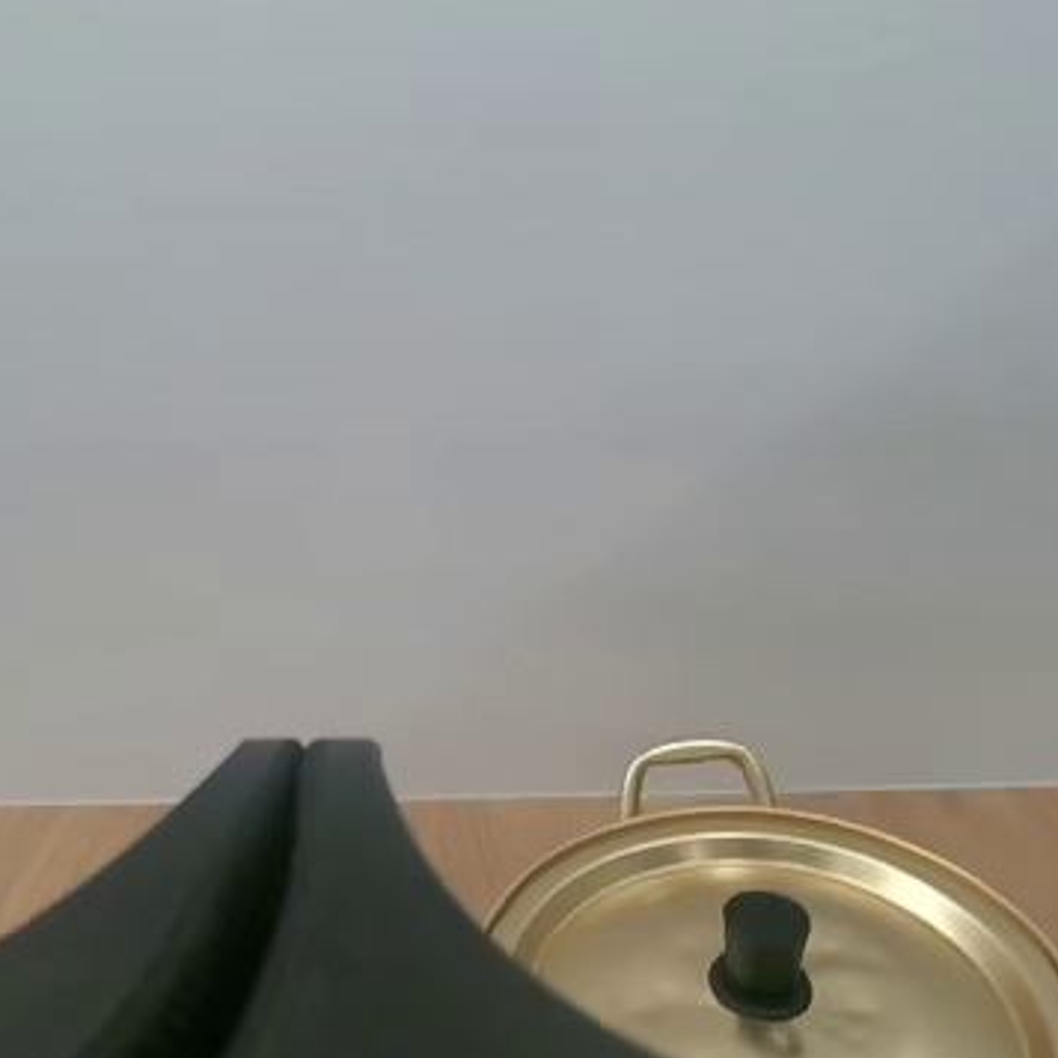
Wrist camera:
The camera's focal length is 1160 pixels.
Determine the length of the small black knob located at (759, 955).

around 33 millimetres

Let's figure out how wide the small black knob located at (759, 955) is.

around 23 millimetres

